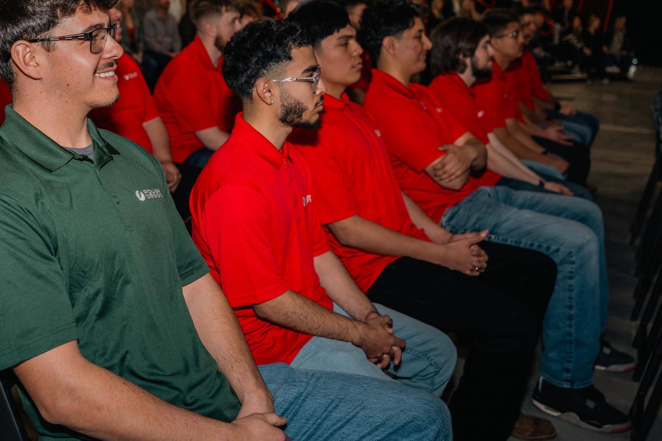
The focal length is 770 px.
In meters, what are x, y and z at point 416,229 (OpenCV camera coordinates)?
(0.31, 0.03, 2.78)

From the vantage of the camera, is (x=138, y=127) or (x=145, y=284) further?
(x=138, y=127)

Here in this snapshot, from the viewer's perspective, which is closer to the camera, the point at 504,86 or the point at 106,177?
the point at 106,177

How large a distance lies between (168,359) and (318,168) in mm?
1093

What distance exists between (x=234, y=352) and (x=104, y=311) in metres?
0.34

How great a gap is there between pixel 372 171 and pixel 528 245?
30.3 inches

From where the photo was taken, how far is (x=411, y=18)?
3.14 metres

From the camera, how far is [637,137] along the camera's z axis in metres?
9.07

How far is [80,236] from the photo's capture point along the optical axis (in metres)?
1.25

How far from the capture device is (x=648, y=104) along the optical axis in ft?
41.0

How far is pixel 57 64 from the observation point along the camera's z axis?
132 centimetres

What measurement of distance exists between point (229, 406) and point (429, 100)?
217 centimetres

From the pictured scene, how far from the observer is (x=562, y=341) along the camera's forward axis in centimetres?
283

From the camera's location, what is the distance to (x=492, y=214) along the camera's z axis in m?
3.13

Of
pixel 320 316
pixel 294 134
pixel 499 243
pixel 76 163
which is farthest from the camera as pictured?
pixel 499 243

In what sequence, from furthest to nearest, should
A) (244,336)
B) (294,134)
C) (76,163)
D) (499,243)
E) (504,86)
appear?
(504,86) → (499,243) → (294,134) → (244,336) → (76,163)

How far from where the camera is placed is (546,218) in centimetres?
304

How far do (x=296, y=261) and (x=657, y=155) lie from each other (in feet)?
10.7

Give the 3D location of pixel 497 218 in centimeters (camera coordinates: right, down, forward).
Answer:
(66, -1, 310)

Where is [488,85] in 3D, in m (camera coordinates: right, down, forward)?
(0.90, -0.77, 4.46)

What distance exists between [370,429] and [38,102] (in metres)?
0.90

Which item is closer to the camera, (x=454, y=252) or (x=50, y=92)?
(x=50, y=92)

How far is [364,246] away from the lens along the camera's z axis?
2419 millimetres
